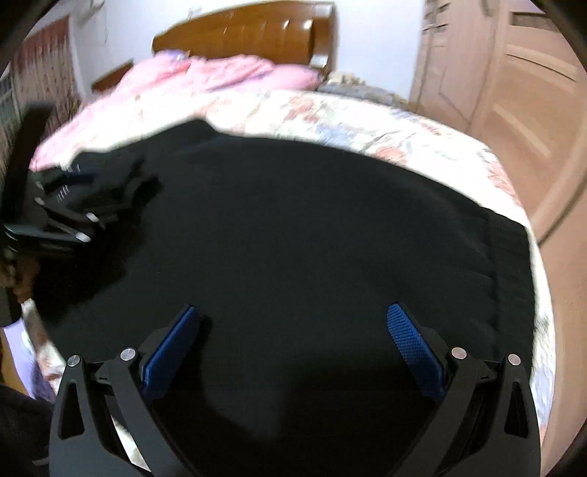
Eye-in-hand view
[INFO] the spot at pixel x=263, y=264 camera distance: 13.1 centimetres.
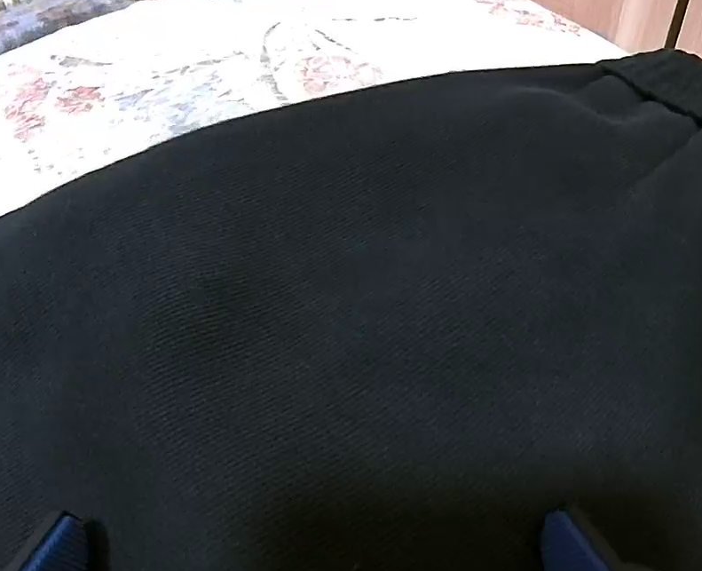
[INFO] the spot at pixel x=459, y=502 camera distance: 9.3 centimetres.
